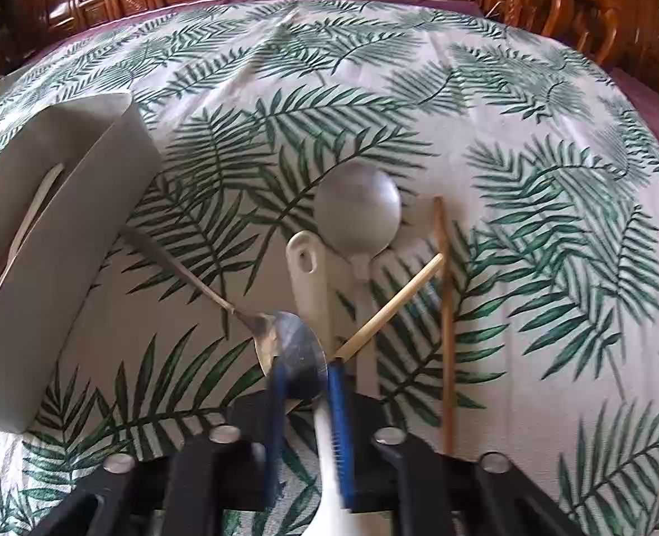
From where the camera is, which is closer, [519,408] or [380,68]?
[519,408]

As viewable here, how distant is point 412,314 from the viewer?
14.8 centimetres

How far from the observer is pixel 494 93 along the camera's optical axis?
256 mm

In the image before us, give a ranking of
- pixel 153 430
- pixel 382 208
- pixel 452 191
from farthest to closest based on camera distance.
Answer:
pixel 452 191
pixel 382 208
pixel 153 430

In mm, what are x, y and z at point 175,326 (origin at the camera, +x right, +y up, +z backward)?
(-70, -26, -144)

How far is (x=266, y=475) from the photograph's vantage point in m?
0.065

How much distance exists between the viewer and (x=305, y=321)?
139 millimetres

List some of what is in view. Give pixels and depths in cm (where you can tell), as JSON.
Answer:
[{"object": "white spoon", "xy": [325, 466]}, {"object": "metal spoon", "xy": [294, 354], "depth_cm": 11.9}, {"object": "grey ladle-type spoon", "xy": [357, 212], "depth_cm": 16.3}, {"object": "pale chopstick", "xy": [392, 307], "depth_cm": 13.9}, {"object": "leaf-print bench", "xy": [532, 186], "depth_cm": 19.1}, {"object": "brown chopstick", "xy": [445, 326], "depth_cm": 14.1}]

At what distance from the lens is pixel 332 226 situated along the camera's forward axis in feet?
0.538

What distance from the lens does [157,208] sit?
0.182 metres

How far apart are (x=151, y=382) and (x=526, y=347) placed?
0.170 metres

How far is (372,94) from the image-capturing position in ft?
0.784

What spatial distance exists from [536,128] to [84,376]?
35.0 cm

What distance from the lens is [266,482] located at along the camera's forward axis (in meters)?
0.063

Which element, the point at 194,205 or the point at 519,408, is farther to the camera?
the point at 194,205

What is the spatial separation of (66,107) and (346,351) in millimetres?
252

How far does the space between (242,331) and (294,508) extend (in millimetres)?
77

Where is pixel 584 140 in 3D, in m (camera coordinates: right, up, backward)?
(0.230, 0.117, -0.231)
